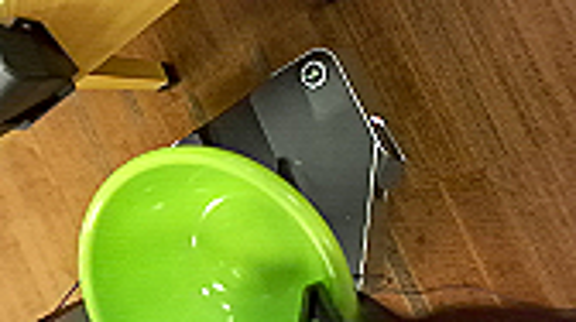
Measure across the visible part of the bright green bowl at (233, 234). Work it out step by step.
True span ≈ 11.4 cm
Endpoints: (84, 234), (330, 234)
Apparent span = 330 - 84 = 246 px
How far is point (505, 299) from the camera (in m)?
0.83
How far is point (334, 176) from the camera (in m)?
0.66
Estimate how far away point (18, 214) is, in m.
1.84
